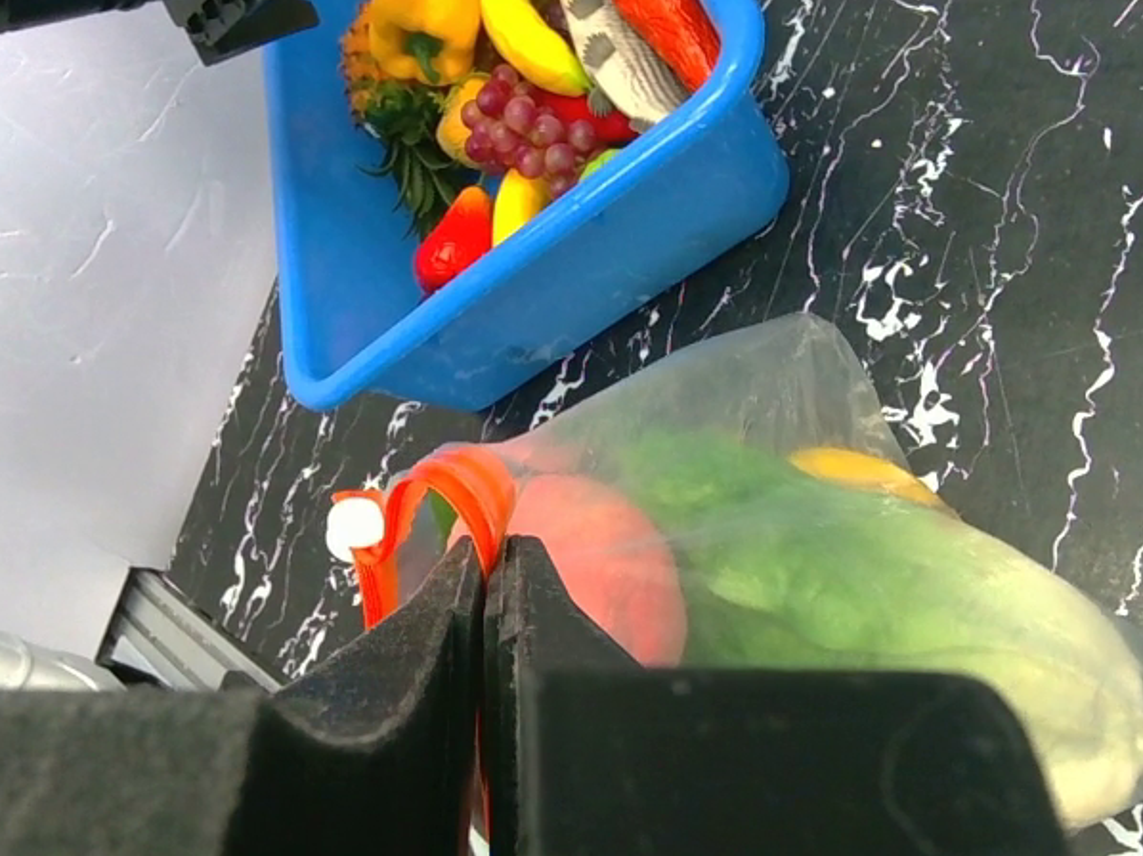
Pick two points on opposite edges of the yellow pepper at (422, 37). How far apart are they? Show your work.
Physical span: about 7.0 cm
Opposite edges: (369, 37), (476, 37)
Apparent span = 476 - 369 = 107 px
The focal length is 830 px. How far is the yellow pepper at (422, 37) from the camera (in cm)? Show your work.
Distance = focal length * physical span / apparent span = 830 * 7.0 / 107 = 54.3 cm
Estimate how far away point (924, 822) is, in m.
0.030
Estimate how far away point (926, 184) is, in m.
0.401
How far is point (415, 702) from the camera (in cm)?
7.4
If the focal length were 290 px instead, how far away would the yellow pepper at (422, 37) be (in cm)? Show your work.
Distance = focal length * physical span / apparent span = 290 * 7.0 / 107 = 19.0 cm
